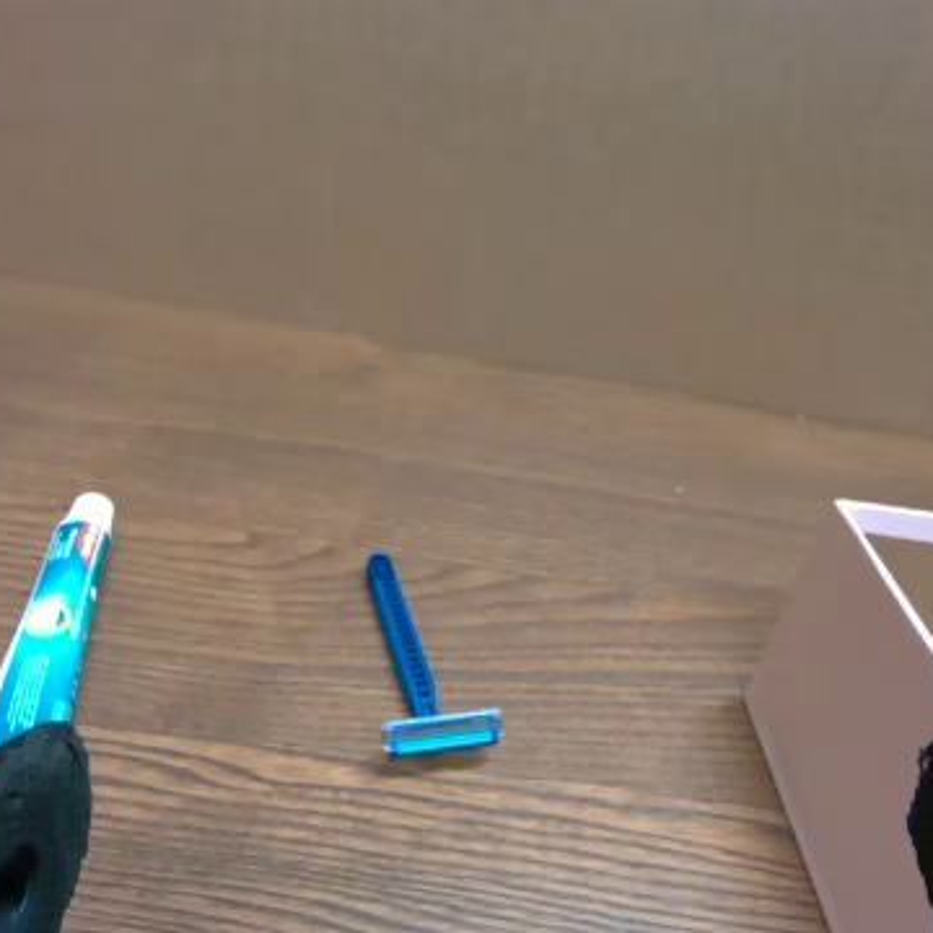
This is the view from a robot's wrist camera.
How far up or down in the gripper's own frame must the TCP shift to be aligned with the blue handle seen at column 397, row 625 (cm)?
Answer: down: 14.0 cm
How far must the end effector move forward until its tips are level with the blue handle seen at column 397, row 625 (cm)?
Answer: 21.5 cm
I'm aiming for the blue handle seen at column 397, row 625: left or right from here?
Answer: left
